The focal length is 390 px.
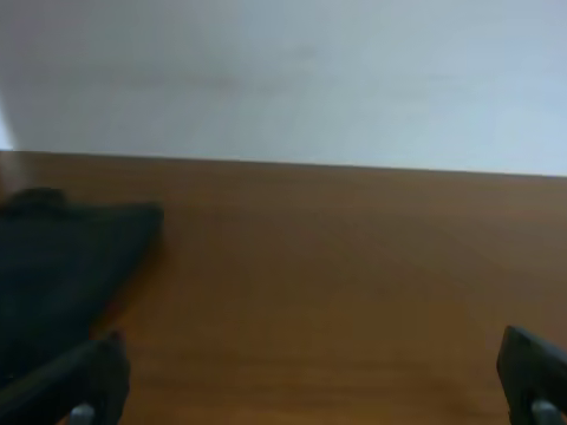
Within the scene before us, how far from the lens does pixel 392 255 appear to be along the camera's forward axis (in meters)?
0.41

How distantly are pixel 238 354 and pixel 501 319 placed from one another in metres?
0.23

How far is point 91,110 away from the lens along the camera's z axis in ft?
2.13

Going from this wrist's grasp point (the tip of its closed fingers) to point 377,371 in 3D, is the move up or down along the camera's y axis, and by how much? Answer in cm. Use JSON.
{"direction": "down", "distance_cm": 8.6}

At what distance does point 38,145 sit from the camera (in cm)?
69.7

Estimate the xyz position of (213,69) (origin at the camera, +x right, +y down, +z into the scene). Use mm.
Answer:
(-105, -217, 591)

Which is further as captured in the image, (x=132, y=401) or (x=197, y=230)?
(x=197, y=230)

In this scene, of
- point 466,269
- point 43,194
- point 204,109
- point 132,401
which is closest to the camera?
point 132,401

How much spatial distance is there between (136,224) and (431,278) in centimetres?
30.6

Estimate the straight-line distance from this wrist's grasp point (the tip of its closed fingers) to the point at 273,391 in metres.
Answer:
0.20

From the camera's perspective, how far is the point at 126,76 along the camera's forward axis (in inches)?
24.22

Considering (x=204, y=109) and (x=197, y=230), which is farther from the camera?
(x=204, y=109)

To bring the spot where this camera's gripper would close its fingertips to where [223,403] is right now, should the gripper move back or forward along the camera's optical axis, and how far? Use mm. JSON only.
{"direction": "forward", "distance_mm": 171}

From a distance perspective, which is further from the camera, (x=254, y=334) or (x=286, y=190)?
(x=286, y=190)

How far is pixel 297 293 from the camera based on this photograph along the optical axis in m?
0.36

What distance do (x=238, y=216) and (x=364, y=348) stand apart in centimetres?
24.6

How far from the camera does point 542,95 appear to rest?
1.755 ft

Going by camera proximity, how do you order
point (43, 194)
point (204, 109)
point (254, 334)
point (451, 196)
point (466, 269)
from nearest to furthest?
point (254, 334) → point (466, 269) → point (43, 194) → point (451, 196) → point (204, 109)

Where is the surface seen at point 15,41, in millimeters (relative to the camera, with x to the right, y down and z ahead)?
(-404, -259, 615)

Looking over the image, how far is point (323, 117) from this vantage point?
60.2 centimetres

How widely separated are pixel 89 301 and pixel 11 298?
0.176ft

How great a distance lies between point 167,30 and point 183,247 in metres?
0.34

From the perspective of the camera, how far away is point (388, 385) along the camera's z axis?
0.27m

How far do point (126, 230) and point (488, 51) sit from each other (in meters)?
0.53

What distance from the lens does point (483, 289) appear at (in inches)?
14.09

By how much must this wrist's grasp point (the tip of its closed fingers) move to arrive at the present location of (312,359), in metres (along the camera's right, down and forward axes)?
(0.015, 0.079, 0.199)

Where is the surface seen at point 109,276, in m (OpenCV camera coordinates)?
(-0.153, 0.057, 0.353)
